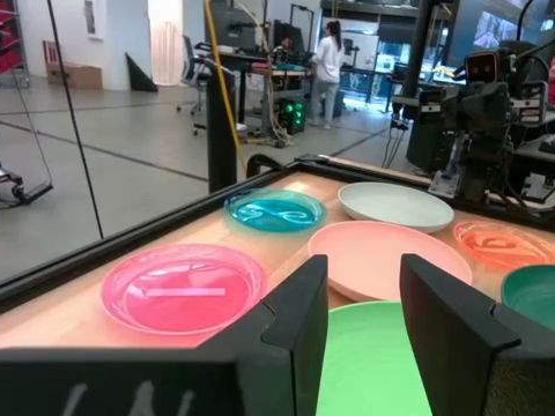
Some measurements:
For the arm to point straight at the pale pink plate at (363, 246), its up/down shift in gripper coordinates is 174 mm down.
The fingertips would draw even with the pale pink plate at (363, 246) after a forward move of 389 mm.
